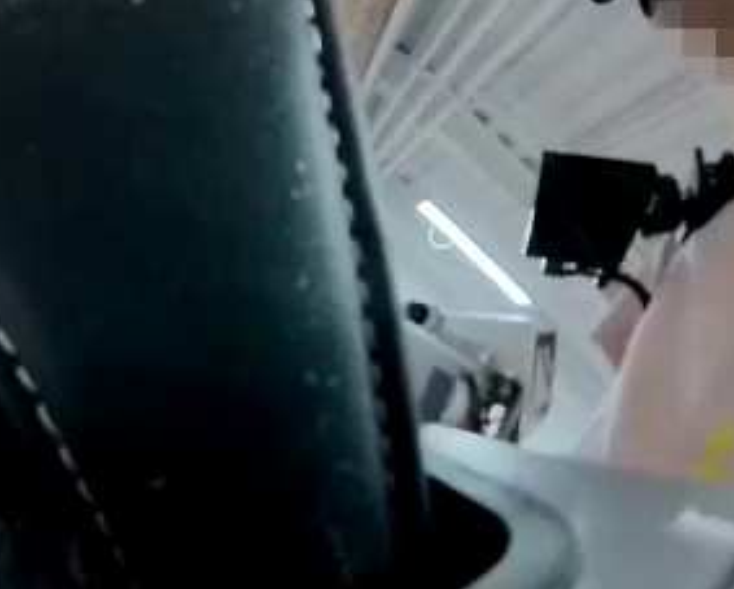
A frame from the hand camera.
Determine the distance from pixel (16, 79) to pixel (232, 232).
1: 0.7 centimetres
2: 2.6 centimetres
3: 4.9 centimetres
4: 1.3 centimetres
3
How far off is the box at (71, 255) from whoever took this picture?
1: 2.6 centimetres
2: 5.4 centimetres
2
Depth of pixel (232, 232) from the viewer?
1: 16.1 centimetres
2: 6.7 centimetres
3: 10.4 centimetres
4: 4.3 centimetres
2
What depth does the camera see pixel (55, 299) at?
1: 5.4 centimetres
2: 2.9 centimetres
1
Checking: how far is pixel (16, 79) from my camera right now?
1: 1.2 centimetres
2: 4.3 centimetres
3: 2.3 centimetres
2
